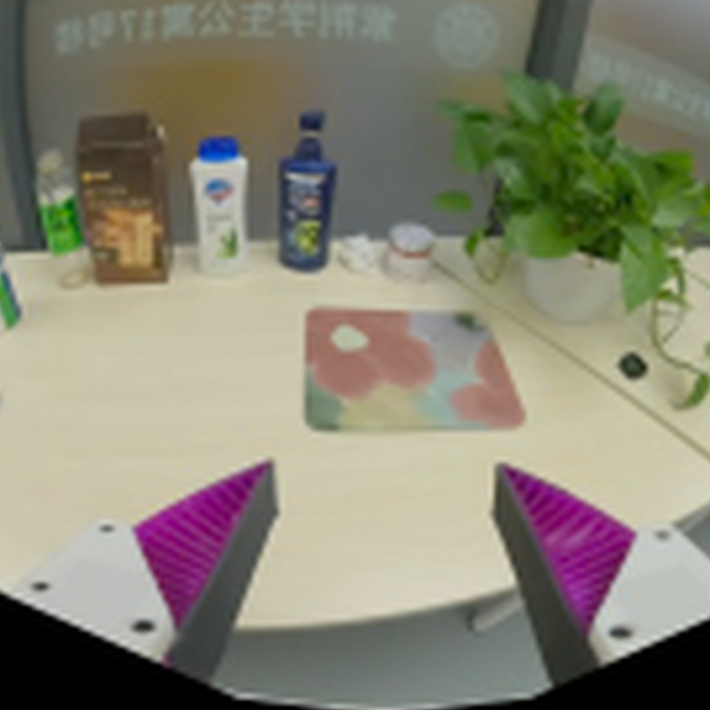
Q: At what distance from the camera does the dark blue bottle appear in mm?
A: 602 mm
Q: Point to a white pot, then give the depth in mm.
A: x=581, y=276, 590 mm
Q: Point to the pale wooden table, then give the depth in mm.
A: x=165, y=449, 443 mm
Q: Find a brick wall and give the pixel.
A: not in the image
